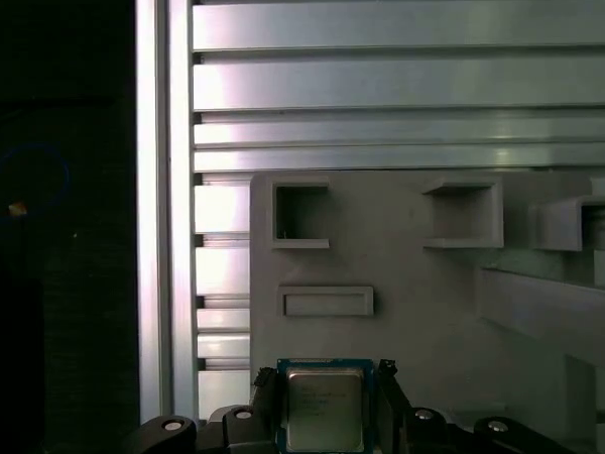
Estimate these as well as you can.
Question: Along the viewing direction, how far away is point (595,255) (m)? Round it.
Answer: Maybe 0.26 m.

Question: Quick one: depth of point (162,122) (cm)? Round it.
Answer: Roughly 26 cm.

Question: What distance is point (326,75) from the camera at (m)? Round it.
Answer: Roughly 0.26 m.

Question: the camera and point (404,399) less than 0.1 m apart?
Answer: no

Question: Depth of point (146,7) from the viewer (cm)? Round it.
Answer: Its depth is about 26 cm.

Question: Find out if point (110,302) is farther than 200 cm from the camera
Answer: no

